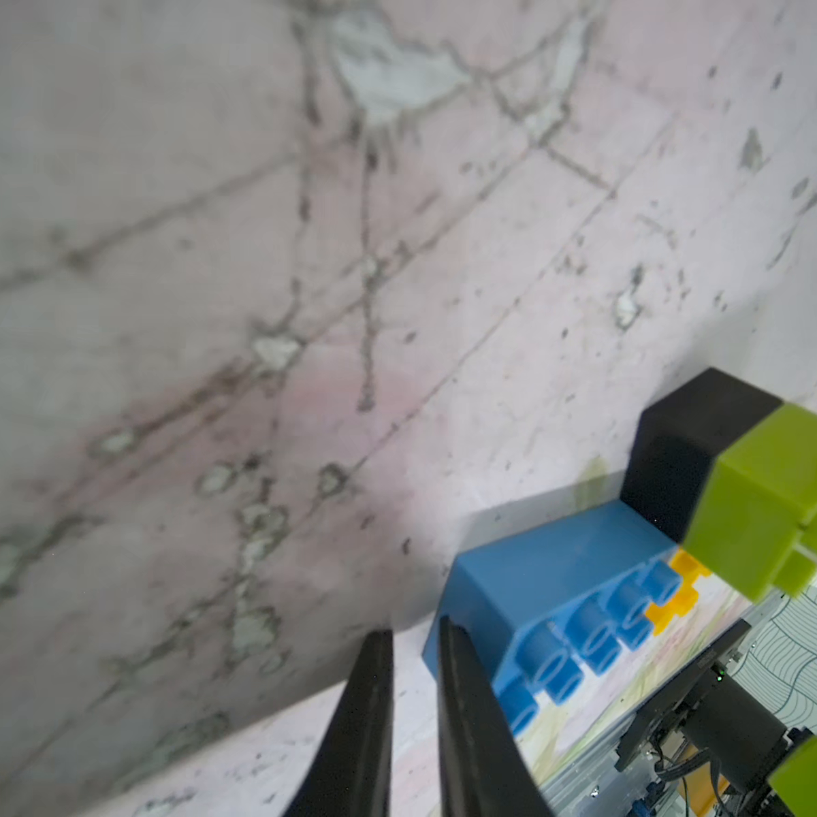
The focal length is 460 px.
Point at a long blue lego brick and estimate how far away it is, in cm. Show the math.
Pixel: (550, 594)
Endpoints: (503, 539), (601, 673)
Span in the image = √((601 − 503)² + (673 − 539)²) = 166 px
Actual span ≈ 3.6 cm
Depth = focal length × actual span ÷ span in the image = 460 × 3.6 ÷ 166 = 10.0 cm
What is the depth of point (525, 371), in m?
0.082
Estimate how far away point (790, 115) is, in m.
0.092
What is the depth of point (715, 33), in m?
0.070
